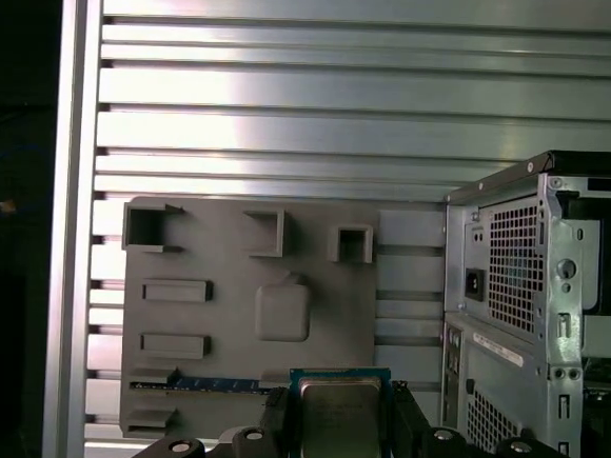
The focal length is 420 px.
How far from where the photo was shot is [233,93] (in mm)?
378

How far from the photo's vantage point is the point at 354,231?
1.079 ft

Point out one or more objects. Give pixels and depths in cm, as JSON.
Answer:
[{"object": "grey fixture", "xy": [296, 247], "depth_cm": 36.2}]

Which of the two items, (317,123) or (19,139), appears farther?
(19,139)

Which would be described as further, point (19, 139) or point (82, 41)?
point (19, 139)

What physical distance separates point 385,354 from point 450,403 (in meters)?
0.065

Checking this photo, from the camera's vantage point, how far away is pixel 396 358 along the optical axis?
360 millimetres

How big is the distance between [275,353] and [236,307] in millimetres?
52

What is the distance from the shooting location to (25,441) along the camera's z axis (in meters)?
1.216

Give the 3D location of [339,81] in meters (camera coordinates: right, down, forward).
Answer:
(0.031, -0.132, 0.375)

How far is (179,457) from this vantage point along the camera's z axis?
0.316ft

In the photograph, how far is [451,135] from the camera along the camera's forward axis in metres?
0.369

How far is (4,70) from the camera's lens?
126.6cm

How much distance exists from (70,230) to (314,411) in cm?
32.4

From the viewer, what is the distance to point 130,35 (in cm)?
38.5

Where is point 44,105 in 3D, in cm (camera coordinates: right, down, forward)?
(-76.7, -36.3, 124.5)

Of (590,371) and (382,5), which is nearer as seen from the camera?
(590,371)
